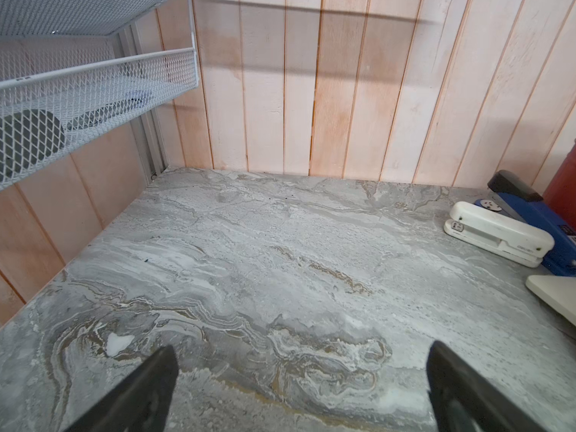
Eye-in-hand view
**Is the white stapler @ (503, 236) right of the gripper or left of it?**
right

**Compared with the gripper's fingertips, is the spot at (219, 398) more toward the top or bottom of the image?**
bottom

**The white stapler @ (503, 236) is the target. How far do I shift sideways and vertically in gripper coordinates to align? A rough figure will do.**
right 0.24 m, then down 0.08 m

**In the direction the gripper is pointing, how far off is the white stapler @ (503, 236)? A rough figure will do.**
around 0.19 m

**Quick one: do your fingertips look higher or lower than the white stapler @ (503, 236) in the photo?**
lower

